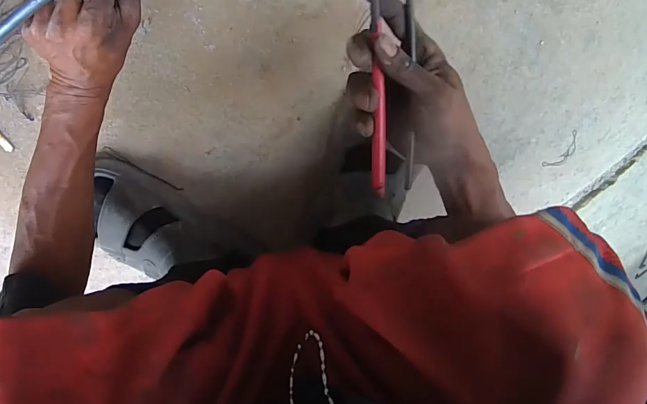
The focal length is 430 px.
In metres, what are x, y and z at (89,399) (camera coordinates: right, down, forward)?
(-0.079, 0.078, 0.129)

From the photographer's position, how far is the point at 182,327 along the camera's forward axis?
0.197 m

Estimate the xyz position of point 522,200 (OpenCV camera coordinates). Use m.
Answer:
(0.304, 0.010, 0.604)

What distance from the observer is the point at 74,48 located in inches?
9.17

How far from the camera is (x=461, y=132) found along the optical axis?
0.295 meters

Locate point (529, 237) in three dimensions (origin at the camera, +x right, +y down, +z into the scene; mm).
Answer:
(70, 15, 134)

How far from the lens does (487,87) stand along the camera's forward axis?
479 mm

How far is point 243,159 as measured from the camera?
0.463 m

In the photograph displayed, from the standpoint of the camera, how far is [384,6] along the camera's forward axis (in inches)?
11.00

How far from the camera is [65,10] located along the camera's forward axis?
0.217 meters

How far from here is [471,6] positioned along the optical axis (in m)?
0.417

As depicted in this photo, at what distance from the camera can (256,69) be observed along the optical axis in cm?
40.7
